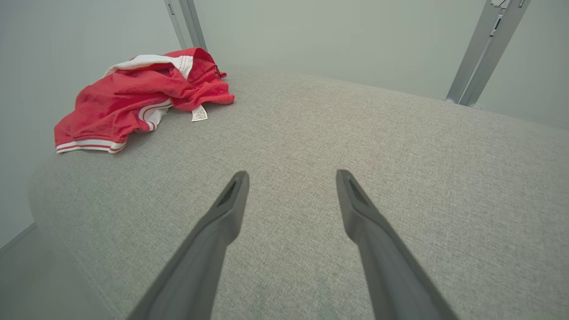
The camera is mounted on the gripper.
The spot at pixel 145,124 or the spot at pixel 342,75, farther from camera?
spot at pixel 342,75
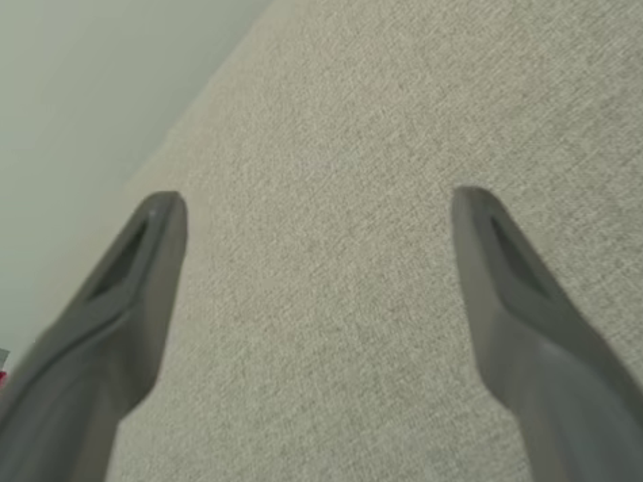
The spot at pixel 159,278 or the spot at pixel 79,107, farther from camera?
spot at pixel 79,107
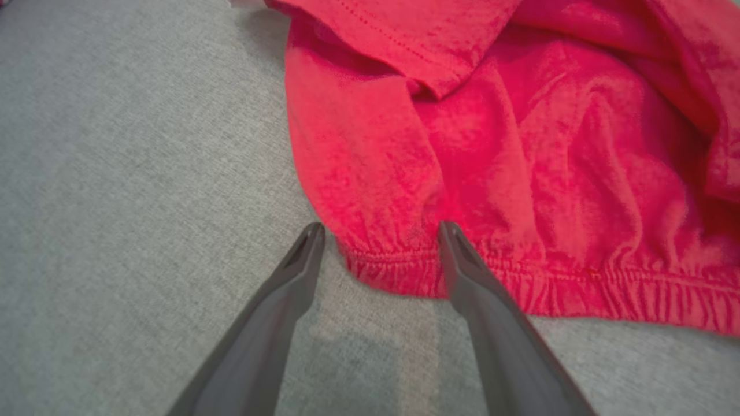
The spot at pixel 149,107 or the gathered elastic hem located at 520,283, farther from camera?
spot at pixel 149,107
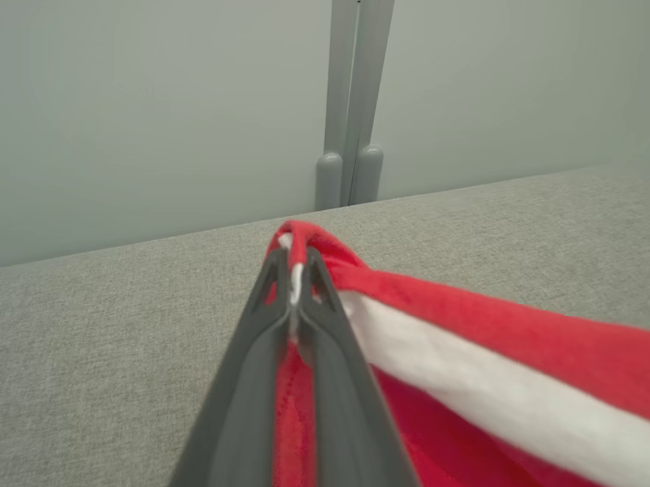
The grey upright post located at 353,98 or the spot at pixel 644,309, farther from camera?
grey upright post located at 353,98
